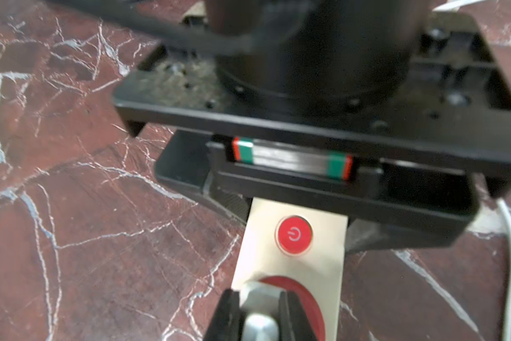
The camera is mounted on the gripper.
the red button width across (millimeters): 17
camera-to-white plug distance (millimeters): 77
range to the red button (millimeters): 131
